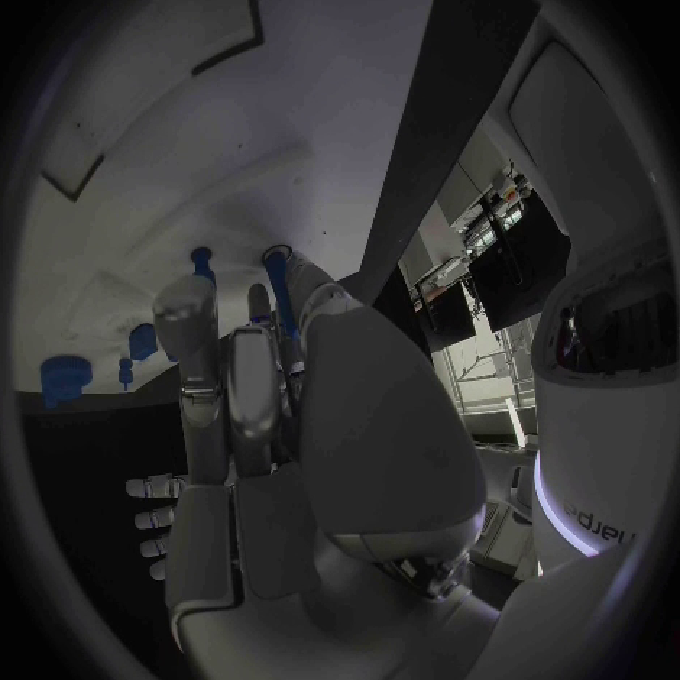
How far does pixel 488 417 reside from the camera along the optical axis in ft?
10.252

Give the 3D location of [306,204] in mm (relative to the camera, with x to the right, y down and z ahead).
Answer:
(-20, -64, 103)

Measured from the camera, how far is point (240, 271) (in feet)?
0.406

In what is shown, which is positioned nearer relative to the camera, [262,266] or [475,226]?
[262,266]

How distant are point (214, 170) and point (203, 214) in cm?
2.0

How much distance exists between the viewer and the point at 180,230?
2.71 inches

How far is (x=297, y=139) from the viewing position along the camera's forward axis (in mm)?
67

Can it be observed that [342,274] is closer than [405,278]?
Yes

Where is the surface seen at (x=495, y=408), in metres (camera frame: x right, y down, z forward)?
(2.958, 1.038, 2.926)

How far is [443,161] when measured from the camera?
0.116 m

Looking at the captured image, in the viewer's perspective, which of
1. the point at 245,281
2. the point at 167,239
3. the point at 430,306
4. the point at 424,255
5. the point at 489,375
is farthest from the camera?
the point at 489,375

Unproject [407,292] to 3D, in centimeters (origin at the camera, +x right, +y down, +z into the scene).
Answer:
(53.8, -30.1, 148.7)

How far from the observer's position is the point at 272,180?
0.076 metres

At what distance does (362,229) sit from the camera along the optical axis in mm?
160

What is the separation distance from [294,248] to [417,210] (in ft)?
0.420

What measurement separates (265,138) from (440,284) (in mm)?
2093

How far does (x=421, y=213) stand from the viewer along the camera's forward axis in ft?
0.590

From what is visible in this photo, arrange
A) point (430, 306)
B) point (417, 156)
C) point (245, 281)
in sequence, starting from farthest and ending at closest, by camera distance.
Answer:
point (430, 306) > point (245, 281) > point (417, 156)

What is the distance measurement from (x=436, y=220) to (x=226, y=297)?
1566mm

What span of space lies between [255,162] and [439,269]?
162.4 centimetres

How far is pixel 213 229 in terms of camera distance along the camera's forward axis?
81mm

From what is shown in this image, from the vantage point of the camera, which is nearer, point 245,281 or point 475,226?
point 245,281

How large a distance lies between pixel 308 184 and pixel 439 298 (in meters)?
1.701
